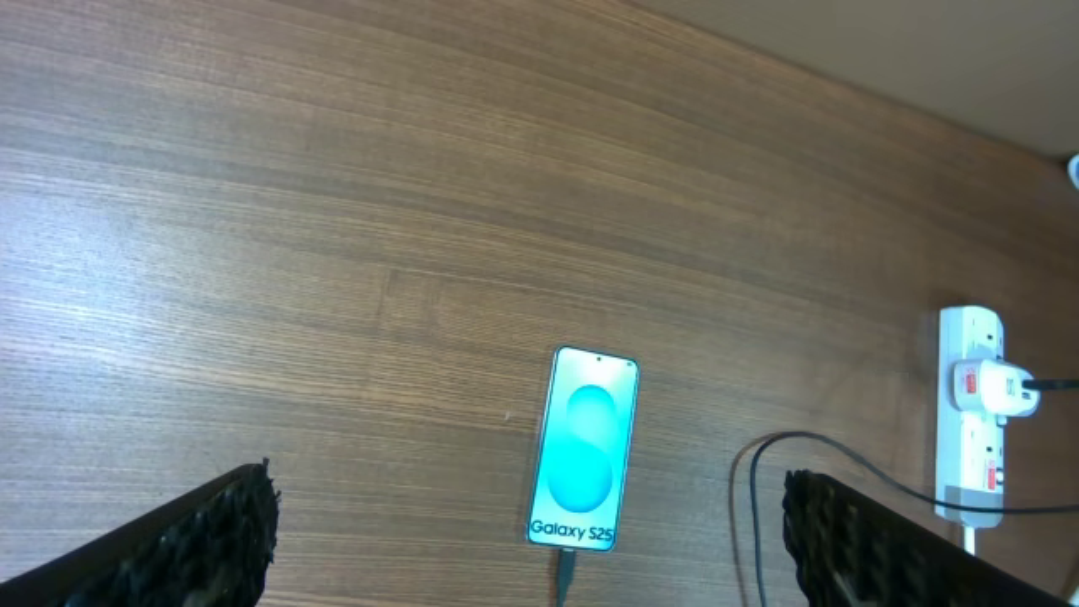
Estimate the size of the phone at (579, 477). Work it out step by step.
Real size: about 14.5 cm
Opposite edges: (570, 546), (598, 353)
Apparent size = sqrt((598 - 570)^2 + (546 - 353)^2) = 195 px
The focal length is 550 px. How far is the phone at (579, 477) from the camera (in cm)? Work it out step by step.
Depth = focal length * real size / apparent size = 550 * 14.5 / 195 = 40.9 cm
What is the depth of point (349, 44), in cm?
41.5
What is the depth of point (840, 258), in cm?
52.4
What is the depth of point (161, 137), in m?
0.37
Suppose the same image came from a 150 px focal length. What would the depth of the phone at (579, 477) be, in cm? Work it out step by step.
Depth = focal length * real size / apparent size = 150 * 14.5 / 195 = 11.2 cm
